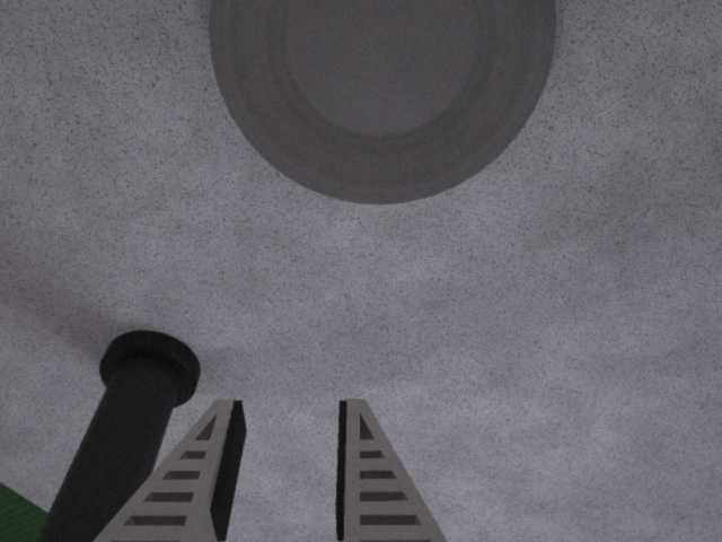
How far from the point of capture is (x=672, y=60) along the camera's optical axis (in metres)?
0.402

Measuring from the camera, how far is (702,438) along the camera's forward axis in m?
0.636

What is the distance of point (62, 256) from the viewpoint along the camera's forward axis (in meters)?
0.500

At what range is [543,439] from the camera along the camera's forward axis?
638 millimetres

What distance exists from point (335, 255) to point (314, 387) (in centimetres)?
16.1

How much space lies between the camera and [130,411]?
490 millimetres

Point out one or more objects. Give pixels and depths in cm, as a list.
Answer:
- plate (381, 87): 41.0 cm

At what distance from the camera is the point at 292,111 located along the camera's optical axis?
16.35 inches

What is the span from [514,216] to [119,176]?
309mm

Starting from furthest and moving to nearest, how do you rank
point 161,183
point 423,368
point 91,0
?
point 423,368
point 161,183
point 91,0

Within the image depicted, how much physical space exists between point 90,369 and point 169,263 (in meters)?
0.162

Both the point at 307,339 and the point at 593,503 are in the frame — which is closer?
the point at 307,339

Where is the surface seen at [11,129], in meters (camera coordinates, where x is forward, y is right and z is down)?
(0.433, -0.253, -0.103)

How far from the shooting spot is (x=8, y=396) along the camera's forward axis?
0.601 m

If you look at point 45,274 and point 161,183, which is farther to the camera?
point 45,274

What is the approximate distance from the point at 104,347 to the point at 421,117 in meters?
0.363

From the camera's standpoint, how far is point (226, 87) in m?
0.390

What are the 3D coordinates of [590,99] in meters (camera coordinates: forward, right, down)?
(0.418, 0.161, -0.120)
